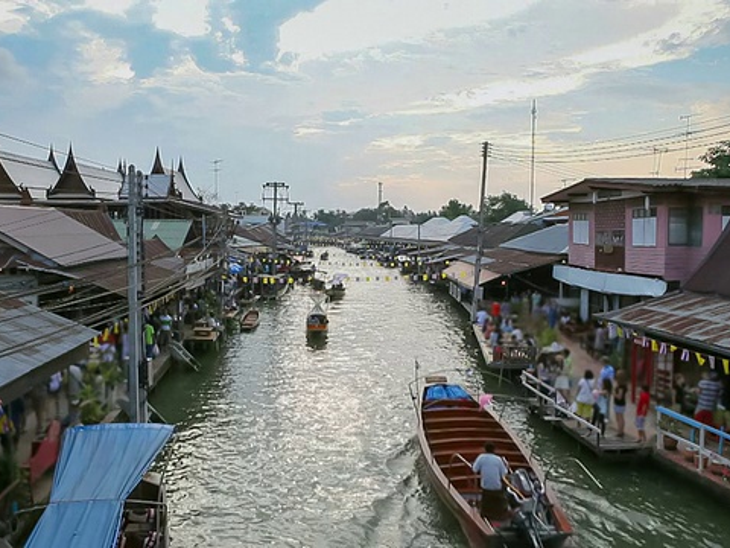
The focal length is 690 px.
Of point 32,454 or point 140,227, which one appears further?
point 140,227

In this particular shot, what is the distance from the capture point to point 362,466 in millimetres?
16330

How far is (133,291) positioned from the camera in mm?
14865

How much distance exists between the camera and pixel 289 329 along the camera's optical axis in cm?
3579

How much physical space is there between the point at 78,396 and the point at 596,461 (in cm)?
1207

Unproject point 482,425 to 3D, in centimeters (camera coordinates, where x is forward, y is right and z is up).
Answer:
(1613, 270, -348)

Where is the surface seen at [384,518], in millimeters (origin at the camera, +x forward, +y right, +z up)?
(13708, 368, -4808)

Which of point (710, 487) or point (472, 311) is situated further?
point (472, 311)

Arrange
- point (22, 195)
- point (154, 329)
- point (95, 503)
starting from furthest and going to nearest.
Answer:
1. point (22, 195)
2. point (154, 329)
3. point (95, 503)

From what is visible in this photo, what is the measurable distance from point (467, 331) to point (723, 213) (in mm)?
16291

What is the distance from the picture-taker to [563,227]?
39044 mm

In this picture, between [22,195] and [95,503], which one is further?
[22,195]

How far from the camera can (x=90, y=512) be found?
8.75m

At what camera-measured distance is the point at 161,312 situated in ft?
92.1

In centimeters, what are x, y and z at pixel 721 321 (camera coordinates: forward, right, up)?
(1567, 782, -105)

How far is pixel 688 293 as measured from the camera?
19120 millimetres

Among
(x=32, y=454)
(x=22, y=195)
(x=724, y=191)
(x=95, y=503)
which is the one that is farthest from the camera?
(x=22, y=195)

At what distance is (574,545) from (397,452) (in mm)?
6857

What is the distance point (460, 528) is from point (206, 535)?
4.72 m

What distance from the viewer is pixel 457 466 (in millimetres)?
14112

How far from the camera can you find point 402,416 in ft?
66.6

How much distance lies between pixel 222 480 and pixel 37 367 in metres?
5.49

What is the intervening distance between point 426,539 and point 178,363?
1532 centimetres
